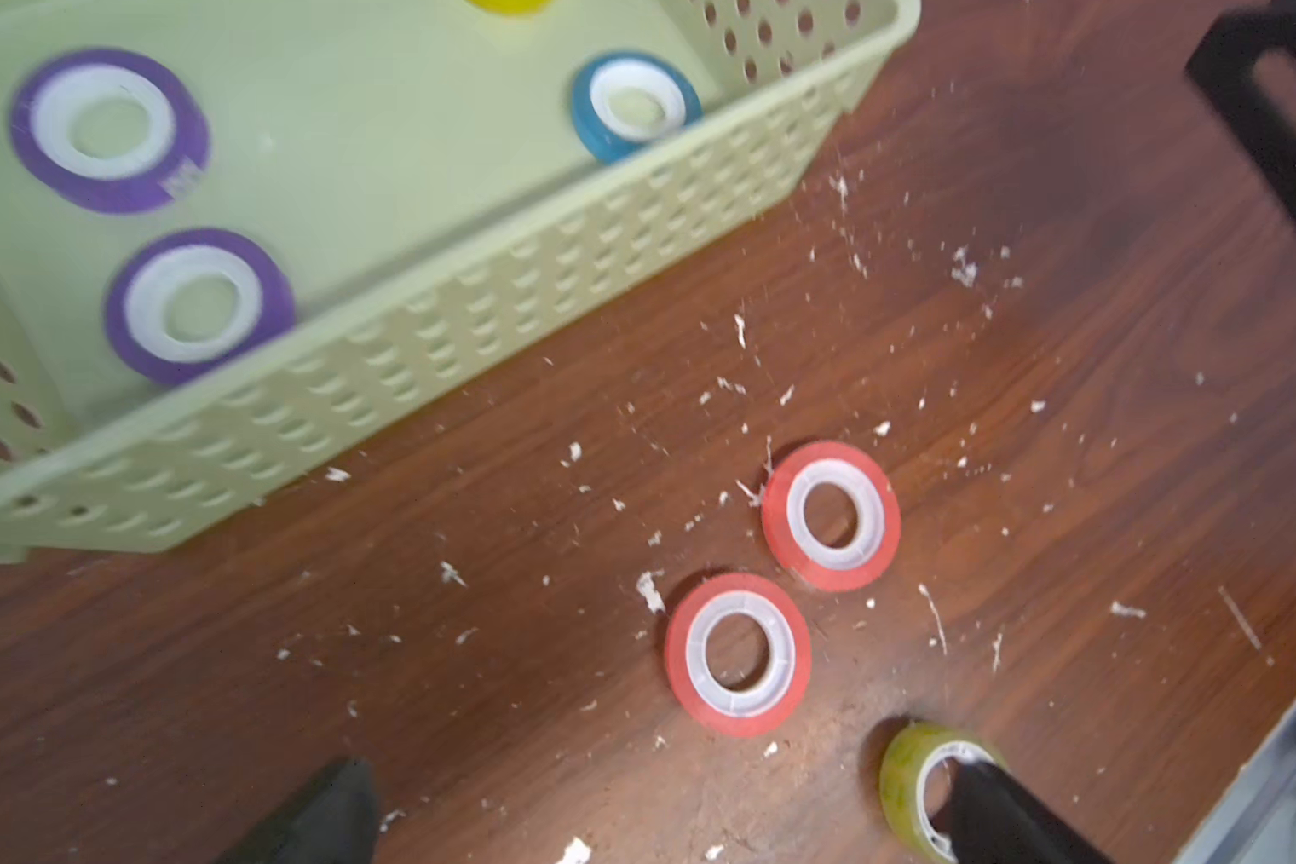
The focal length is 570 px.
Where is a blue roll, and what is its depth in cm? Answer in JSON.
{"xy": [617, 72], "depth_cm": 24.9}
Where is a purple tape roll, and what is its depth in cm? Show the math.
Pixel: (129, 182)
Opposite edges: (64, 196), (159, 63)
Span in the image = √((159 - 64)² + (196 - 63)²) = 163 px
Actual span ≈ 5.6 cm
Depth = focal length · actual span / span in the image = 570 · 5.6 / 163 = 19.6 cm
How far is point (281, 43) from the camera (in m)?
0.228
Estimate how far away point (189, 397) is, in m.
0.120
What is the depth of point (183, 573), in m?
0.180
